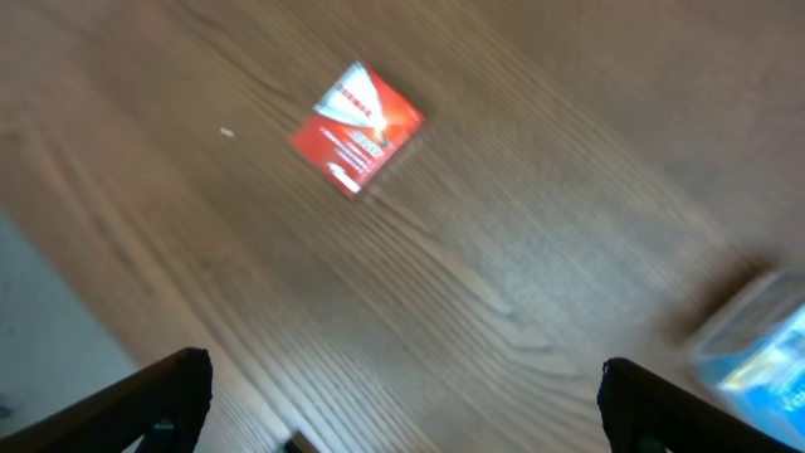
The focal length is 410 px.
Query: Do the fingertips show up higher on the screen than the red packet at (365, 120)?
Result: no
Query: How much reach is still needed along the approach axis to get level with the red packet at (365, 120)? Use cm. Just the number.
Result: 25.6
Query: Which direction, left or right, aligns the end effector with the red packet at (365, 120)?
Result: left
